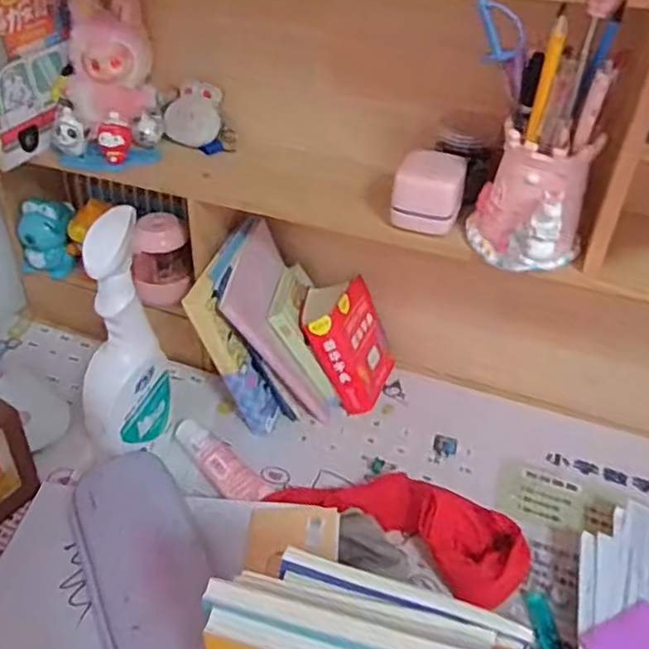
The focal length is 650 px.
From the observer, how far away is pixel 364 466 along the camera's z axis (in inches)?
28.58

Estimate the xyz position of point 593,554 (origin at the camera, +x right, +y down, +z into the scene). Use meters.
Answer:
(0.241, 0.206, 0.616)

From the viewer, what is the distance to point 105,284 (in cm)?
56.6

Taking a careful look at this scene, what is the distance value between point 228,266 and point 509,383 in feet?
1.214

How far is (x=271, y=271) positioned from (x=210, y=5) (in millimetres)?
301

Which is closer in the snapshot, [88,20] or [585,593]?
[585,593]

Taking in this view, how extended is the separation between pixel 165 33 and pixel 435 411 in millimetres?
538

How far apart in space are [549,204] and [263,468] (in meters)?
0.397

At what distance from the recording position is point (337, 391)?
75.2cm

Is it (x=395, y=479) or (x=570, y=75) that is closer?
(x=570, y=75)

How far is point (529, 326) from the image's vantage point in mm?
750

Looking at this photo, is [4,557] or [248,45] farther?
[248,45]

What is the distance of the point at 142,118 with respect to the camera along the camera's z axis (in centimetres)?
70.5

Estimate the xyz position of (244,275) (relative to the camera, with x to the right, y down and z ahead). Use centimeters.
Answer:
(-8.9, -5.5, 71.4)

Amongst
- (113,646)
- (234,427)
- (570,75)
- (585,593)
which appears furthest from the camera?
(234,427)

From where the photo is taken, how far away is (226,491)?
0.661m

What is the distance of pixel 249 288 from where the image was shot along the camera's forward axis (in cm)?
71.8

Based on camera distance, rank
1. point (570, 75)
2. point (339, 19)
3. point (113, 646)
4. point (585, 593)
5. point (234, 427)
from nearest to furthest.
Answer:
point (570, 75) < point (113, 646) < point (585, 593) < point (339, 19) < point (234, 427)

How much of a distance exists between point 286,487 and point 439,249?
0.953 feet

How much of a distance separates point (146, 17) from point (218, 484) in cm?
51.2

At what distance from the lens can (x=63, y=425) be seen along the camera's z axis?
726 millimetres

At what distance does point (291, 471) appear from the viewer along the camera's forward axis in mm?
711

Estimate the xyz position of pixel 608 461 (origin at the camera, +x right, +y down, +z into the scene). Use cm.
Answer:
(31.1, 15.0, 74.8)
